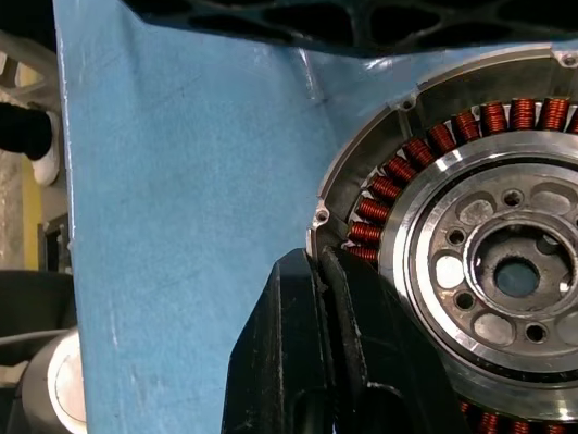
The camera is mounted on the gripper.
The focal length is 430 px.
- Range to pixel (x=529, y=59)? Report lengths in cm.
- approx. 9.9 cm
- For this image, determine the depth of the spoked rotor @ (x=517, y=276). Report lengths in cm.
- approx. 9.7 cm
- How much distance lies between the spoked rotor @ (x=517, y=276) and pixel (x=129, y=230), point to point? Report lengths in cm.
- approx. 15.4 cm
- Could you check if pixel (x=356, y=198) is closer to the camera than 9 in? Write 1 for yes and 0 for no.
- 1
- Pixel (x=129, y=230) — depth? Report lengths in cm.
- approx. 18.9 cm
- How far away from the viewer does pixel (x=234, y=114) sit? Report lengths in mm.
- approx. 179 mm
